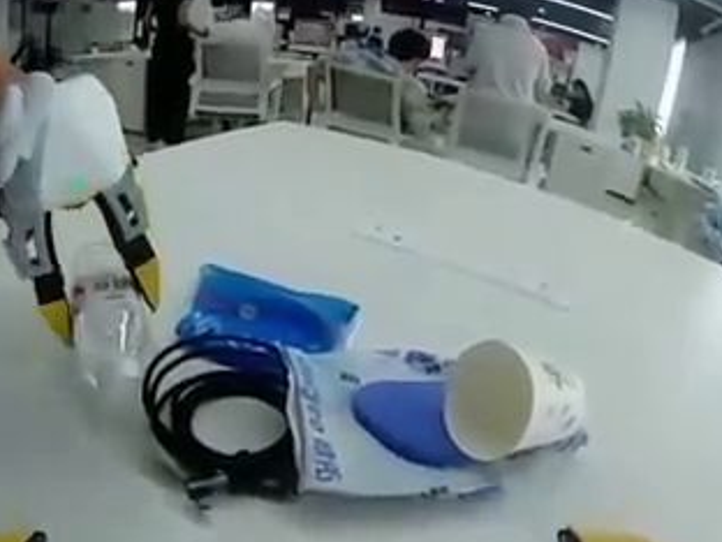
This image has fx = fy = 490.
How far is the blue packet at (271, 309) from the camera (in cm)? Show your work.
Real span ≈ 12.9 cm
Edges: (193, 300), (354, 320)
Apparent span = √((354 - 193)² + (320 - 300)²) = 162 px
Depth = focal length · real span / apparent span = 490 · 12.9 / 162 = 39.0 cm
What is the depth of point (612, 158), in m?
2.495
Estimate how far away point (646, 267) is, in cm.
68.0
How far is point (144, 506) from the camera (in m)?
0.250
